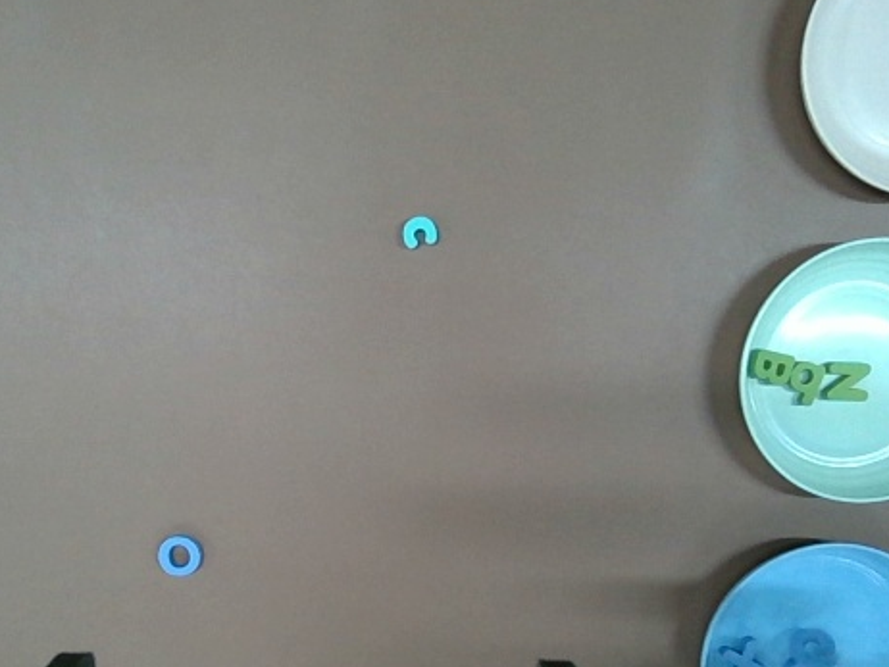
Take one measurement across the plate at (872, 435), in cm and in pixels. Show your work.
True size: about 19.6 cm
Edges: (856, 241), (856, 500)
Size in the image = 500 - 241 = 259 px
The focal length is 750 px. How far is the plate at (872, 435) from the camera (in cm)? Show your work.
Depth = focal length * true size / size in the image = 750 * 19.6 / 259 = 56.8 cm
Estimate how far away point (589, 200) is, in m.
0.559
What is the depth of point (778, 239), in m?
0.564
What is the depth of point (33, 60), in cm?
54.2
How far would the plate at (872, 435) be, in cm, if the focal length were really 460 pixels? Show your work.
Depth = focal length * true size / size in the image = 460 * 19.6 / 259 = 34.8 cm
